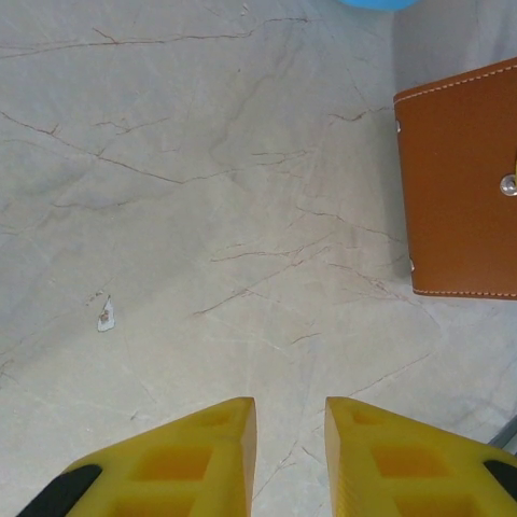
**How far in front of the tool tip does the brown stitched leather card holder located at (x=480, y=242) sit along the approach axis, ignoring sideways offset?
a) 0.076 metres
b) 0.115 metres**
b)

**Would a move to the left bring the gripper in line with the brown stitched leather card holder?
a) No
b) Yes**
a)

